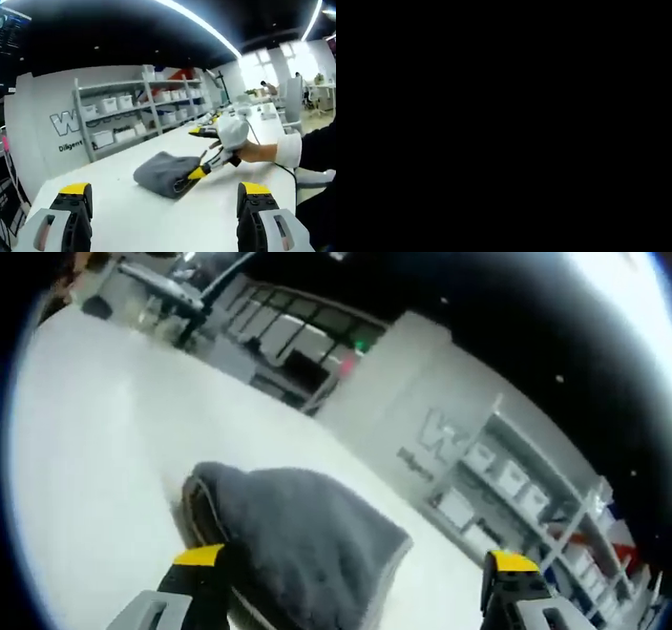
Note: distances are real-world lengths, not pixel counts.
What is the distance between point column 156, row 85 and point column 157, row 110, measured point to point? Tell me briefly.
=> roughly 0.74 meters
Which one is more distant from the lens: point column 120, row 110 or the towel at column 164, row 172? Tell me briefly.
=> Point column 120, row 110 is deeper.
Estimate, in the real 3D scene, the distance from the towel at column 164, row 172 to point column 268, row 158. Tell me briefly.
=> approx 0.30 meters
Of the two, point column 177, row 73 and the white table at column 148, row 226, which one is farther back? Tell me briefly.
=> Probably point column 177, row 73.
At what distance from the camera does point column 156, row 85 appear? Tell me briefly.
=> Depth: 3.35 meters.
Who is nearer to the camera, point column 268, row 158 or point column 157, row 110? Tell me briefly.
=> Point column 268, row 158 sits closer.
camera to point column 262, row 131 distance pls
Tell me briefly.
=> Depth: 0.56 meters.
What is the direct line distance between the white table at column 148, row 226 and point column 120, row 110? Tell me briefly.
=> Around 2.30 meters, point to point.
